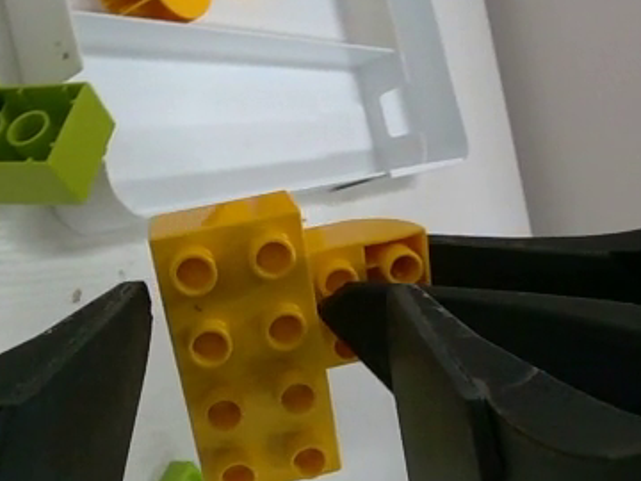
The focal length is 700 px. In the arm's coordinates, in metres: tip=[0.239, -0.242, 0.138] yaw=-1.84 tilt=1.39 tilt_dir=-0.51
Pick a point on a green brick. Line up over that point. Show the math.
Green brick: at (38, 145)
Going straight down, the gripper lands at: (277, 297)
Error right in the picture ≈ -0.019 m
Error up in the picture ≈ 0.054 m
Picture right, in the arm's axes = (cos(yaw), sin(yaw)) = (cos(-1.84), sin(-1.84)) = (-0.266, -0.964)
Picture up, in the arm's axes = (-sin(yaw), cos(yaw)) = (0.964, -0.266)
Move = error right * picture right + error up * picture up = -0.019 * (-0.266, -0.964) + 0.054 * (0.964, -0.266) = (0.057, 0.004) m
New position = tip + move = (0.239, -0.242) + (0.057, 0.004) = (0.296, -0.238) m
Distance to move = sqrt(0.057^2 + 0.004^2) = 0.057 m
Lined up to begin with (within 0.02 m)? 0.057 >= 0.02, so no
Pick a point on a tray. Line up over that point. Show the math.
Tray: at (310, 82)
Going straight down, the gripper lands at: (277, 297)
Error right in the picture ≈ 0.182 m
Error up in the picture ≈ 0.198 m
Picture right, in the arm's axes = (cos(yaw), sin(yaw)) = (cos(-1.84), sin(-1.84)) = (-0.266, -0.964)
Picture up, in the arm's axes = (-sin(yaw), cos(yaw)) = (0.964, -0.266)
Move = error right * picture right + error up * picture up = 0.182 * (-0.266, -0.964) + 0.198 * (0.964, -0.266) = (0.142, -0.228) m
New position = tip + move = (0.239, -0.242) + (0.142, -0.228) = (0.381, -0.470) m
Distance to move = sqrt(0.142^2 + (-0.228)^2) = 0.269 m
Lined up to begin with (within 0.02 m)? 0.269 >= 0.02, so no
